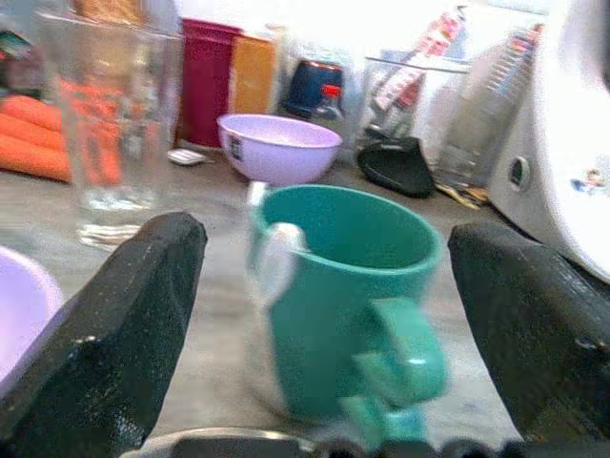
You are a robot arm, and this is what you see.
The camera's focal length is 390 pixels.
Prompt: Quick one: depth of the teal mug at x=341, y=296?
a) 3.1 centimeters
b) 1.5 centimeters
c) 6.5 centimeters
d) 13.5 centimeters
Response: d

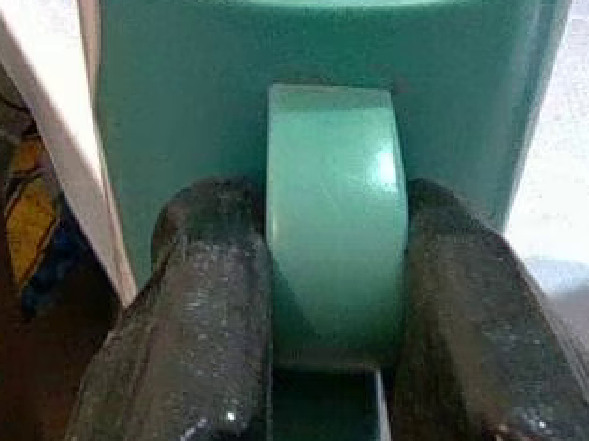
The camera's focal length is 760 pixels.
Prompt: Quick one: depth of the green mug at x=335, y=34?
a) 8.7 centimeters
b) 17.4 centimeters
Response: a

